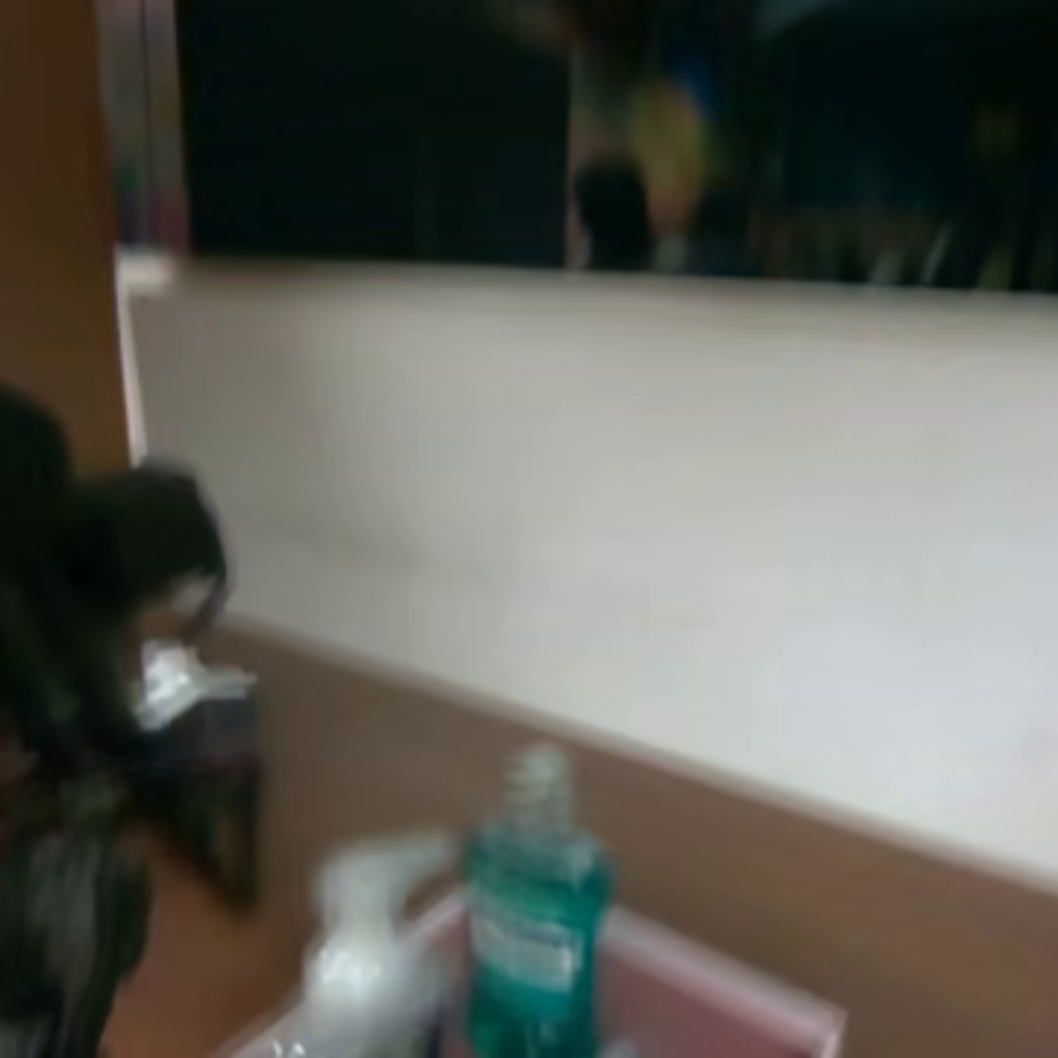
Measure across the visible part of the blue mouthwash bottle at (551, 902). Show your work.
Actual size ≈ 6.7 cm
Opposite edges: (471, 902), (606, 902)
Size in pixels = 606 - 471 = 135 px
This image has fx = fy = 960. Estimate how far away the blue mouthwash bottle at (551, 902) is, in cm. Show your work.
Depth = focal length × actual size / size in pixels = 960 × 6.7 / 135 = 47.6 cm
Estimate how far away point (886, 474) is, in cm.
66.8
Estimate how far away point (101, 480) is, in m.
0.46
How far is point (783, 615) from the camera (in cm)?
73.1
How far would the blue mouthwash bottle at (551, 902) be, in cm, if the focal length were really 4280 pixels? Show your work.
Depth = focal length × actual size / size in pixels = 4280 × 6.7 / 135 = 212.4 cm
